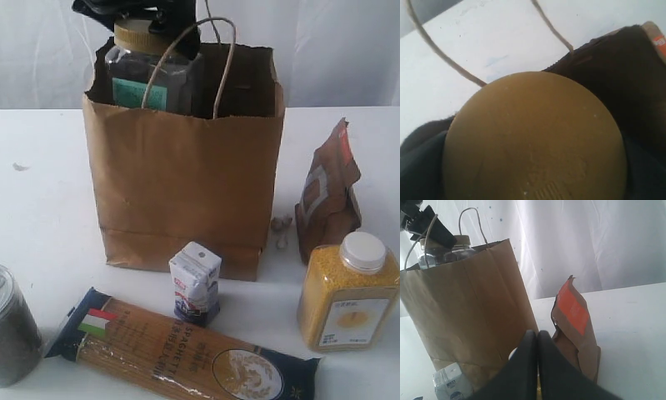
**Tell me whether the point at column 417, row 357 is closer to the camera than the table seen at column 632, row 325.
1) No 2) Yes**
1)

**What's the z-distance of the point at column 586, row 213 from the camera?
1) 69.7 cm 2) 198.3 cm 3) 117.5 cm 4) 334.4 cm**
1)

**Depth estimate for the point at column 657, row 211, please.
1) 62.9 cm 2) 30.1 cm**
1)

